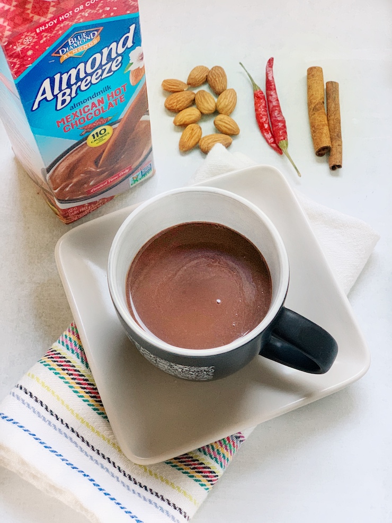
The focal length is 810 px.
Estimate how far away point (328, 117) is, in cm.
67.6
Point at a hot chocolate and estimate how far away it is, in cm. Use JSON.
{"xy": [198, 285], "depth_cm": 50.7}
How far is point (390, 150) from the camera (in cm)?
66.9
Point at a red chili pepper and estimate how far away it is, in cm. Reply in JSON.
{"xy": [277, 113], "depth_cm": 67.1}
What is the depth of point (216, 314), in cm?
49.7
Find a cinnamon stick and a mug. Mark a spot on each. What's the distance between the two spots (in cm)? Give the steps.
Cinnamon stick: pixel (318, 111), depth ≈ 67.0 cm
Mug: pixel (266, 334), depth ≈ 46.6 cm
Difference in the image plane ≈ 17.7 cm
Depth difference = 67.0 - 46.6 = 20.4 cm
Total distance = √(difference in the image plane² + depth difference²) = √(17.7² + 20.4²) = 27.0 cm
